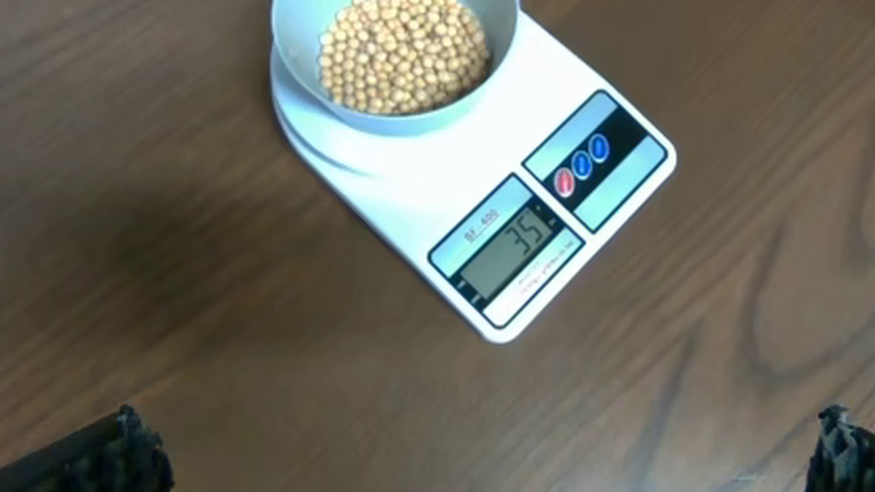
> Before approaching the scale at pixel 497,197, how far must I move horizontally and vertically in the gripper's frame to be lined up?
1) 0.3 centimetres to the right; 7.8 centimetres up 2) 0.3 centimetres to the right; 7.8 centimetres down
2) 0.3 centimetres to the right; 7.8 centimetres down
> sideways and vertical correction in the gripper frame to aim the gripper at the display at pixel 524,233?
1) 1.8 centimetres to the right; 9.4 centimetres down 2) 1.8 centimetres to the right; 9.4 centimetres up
1) 1.8 centimetres to the right; 9.4 centimetres down
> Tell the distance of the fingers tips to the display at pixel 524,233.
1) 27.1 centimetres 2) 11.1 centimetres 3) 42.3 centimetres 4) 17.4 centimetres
1) 27.1 centimetres
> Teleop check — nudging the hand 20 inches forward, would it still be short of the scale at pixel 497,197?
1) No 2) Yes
1) No
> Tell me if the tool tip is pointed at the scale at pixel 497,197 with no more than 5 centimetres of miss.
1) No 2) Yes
1) No
